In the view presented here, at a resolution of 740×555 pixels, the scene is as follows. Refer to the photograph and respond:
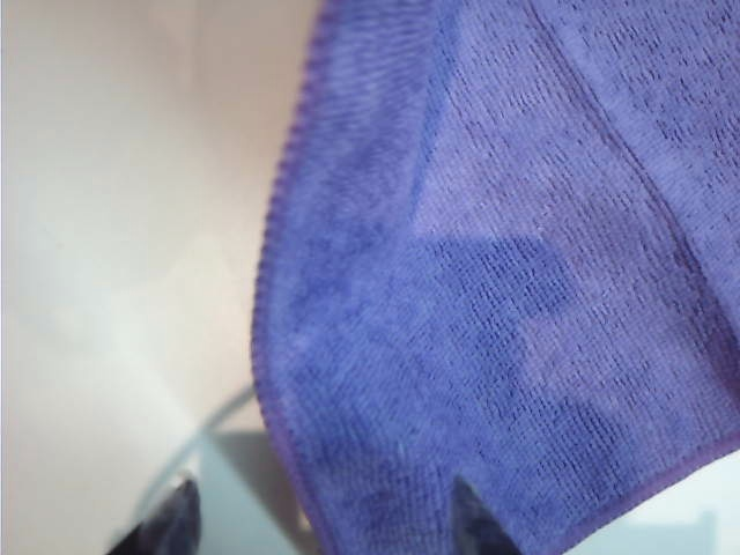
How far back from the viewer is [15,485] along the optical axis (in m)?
0.165

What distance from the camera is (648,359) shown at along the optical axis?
0.548ft

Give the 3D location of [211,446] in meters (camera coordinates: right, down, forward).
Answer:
(-0.052, 0.054, 0.166)

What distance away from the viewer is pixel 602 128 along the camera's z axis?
168mm

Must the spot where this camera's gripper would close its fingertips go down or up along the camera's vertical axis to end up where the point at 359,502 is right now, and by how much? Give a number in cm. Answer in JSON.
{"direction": "down", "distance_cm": 3.0}

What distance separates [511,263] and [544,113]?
1.91 inches

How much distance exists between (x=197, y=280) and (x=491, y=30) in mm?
123

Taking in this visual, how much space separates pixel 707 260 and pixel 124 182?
187 millimetres

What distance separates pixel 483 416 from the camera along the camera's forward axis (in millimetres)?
163

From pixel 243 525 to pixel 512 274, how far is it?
0.379 ft

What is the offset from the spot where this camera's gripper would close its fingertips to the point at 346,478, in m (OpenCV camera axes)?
(0.000, 0.022, 0.060)

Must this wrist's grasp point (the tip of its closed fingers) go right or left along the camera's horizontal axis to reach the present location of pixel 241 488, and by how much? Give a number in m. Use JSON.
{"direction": "left", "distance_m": 0.034}

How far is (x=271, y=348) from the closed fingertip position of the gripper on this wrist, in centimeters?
6.9

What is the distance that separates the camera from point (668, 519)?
16.5 centimetres

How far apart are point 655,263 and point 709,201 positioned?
0.088ft

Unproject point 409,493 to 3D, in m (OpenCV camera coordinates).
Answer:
(0.010, 0.064, 0.156)

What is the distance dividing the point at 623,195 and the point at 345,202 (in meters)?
0.089

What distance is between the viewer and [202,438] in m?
0.166

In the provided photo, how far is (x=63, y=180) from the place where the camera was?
17.0cm

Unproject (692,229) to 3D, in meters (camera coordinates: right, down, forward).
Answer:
(0.100, -0.015, 0.167)

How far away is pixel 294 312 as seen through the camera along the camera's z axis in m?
0.160

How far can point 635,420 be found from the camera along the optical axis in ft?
0.542
